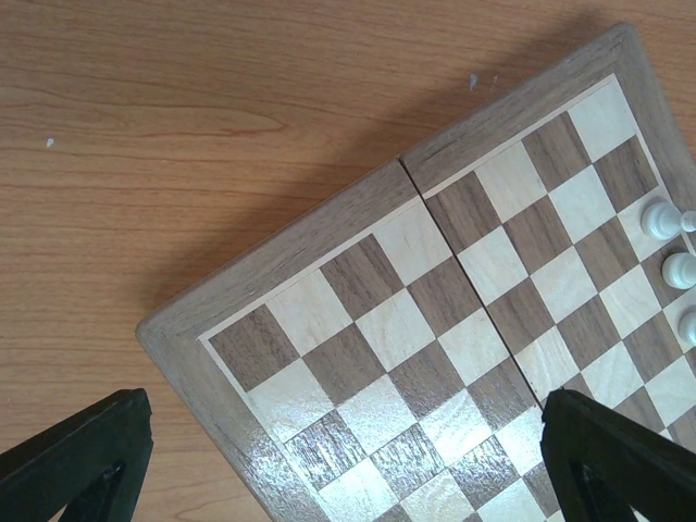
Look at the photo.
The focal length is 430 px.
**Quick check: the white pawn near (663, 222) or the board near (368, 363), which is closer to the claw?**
board

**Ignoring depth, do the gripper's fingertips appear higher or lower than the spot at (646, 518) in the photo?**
higher

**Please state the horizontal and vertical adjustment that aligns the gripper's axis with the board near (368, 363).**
right: 1.0 cm and down: 5.8 cm

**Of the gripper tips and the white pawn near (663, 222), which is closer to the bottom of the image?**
the gripper tips

